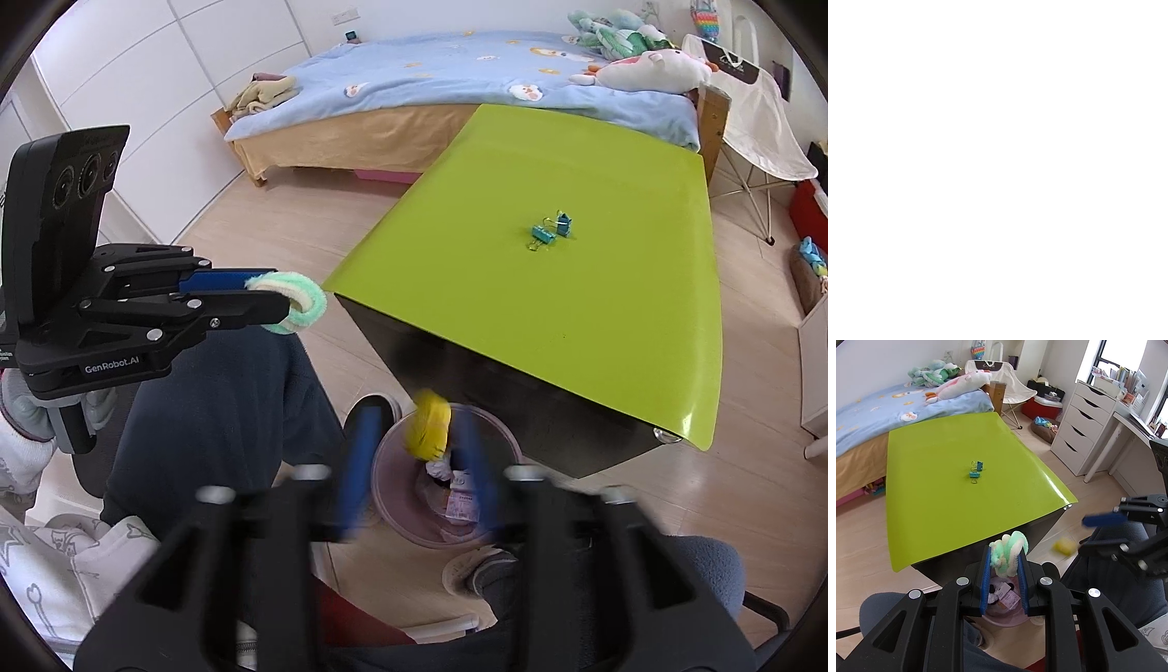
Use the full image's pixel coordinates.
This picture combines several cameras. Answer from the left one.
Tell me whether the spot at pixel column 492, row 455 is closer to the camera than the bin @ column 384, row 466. yes
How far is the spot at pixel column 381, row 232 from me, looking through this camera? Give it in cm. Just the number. 40
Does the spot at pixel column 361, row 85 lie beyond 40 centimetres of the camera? yes
